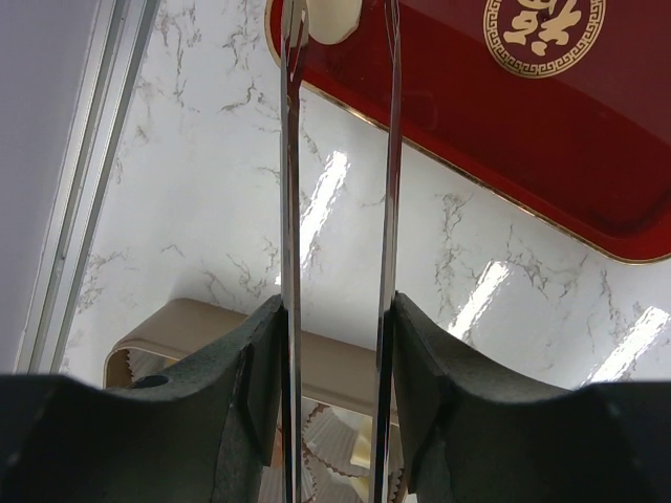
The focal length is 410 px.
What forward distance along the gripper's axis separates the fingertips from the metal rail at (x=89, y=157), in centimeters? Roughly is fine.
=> about 14 cm
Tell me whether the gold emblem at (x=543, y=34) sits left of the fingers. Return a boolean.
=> false
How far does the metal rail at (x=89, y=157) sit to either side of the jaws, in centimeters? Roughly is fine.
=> 16 cm to the left
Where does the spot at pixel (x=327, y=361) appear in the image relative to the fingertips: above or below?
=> below
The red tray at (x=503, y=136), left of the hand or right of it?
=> right
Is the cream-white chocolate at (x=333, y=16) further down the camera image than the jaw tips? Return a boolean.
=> false
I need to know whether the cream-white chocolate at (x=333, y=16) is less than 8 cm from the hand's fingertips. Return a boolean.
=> false
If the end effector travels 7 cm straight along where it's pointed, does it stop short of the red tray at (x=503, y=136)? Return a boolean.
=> true
